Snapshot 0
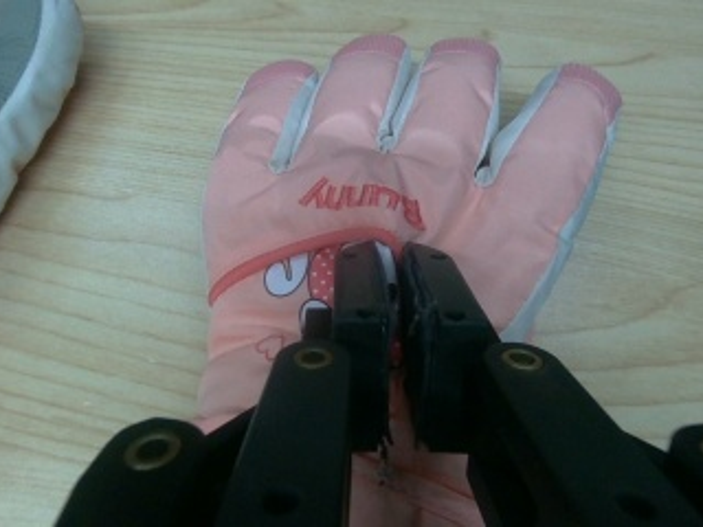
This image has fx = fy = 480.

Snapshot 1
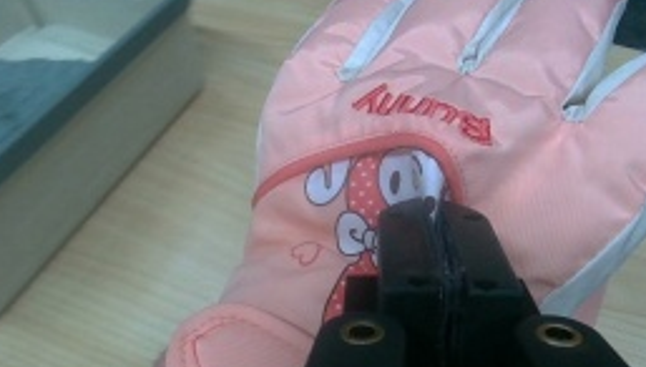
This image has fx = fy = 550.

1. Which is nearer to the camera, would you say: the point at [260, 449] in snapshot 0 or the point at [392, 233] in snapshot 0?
point at [260, 449] in snapshot 0
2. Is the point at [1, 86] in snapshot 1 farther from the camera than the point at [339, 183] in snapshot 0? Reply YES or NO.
YES
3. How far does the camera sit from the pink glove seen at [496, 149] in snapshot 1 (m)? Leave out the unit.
0.131
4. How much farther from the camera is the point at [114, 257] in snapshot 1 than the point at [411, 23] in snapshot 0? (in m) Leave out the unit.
0.147
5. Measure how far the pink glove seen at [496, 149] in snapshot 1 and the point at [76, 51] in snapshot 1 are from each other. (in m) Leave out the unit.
0.423
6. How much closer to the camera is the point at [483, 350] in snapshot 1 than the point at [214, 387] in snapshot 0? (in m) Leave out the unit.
0.030
